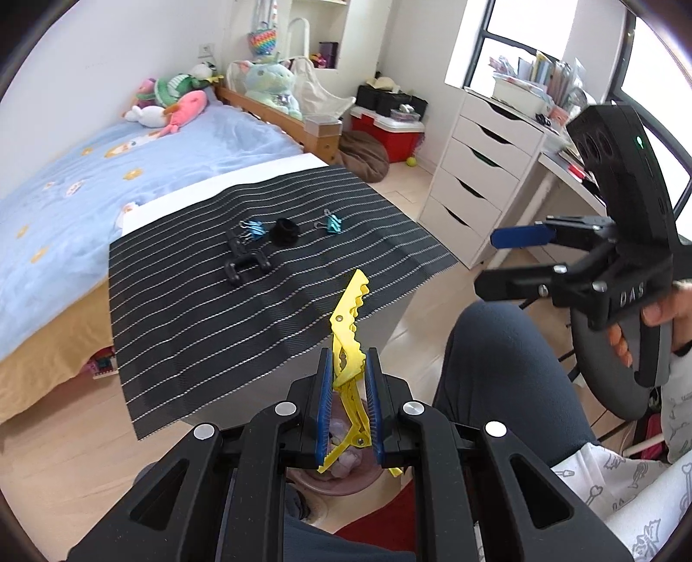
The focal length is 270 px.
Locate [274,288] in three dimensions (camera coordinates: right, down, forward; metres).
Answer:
(-0.079, -0.004, 0.274)

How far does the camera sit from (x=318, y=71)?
3.757ft

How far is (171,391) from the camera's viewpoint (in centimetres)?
18.9

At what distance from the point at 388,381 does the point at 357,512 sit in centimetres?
64.7

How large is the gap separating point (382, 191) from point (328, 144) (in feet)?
2.902

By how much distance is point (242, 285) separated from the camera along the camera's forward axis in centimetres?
27.1

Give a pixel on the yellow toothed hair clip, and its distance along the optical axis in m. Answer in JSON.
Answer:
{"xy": [348, 341], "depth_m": 0.121}

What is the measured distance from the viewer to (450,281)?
3.373 feet

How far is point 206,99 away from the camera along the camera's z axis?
88.0 cm

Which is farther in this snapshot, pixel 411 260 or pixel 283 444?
pixel 411 260

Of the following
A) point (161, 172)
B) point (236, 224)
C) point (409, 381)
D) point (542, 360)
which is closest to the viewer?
point (542, 360)

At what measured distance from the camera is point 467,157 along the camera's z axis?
84.7 centimetres

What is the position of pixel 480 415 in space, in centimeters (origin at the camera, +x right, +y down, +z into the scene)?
(15.2, 14.2, 25.9)

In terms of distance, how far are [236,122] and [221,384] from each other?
83.2cm

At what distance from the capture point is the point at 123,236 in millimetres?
289

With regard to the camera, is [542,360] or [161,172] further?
[161,172]

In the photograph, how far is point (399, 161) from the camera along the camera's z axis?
1593 mm

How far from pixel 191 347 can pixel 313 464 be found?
208mm
